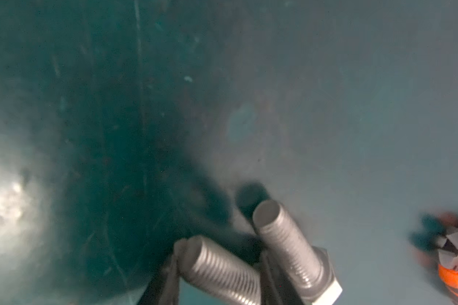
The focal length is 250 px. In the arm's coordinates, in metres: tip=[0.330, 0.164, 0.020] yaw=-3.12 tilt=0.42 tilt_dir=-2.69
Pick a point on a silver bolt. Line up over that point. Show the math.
Silver bolt: at (221, 278)
Spot straight below the gripper: (215, 266)
Error right in the picture ≈ -0.001 m
Error up in the picture ≈ 0.001 m
Picture right, in the arm's axes = (cos(yaw), sin(yaw)) = (cos(-3.12), sin(-3.12)) = (-1.000, -0.022)
Picture up, in the arm's axes = (-sin(yaw), cos(yaw)) = (0.022, -1.000)
Move = error right × picture right + error up × picture up = -0.001 × (-1.000, -0.022) + 0.001 × (0.022, -1.000) = (0.001, -0.001) m
Goal = tip + move = (0.330, 0.164) + (0.001, -0.001) = (0.331, 0.163) m
Distance to move = √(0.001² + (-0.001)²) = 0.001 m
Lined up to begin with (within 0.02 m)? 0.001 < 0.02, so yes
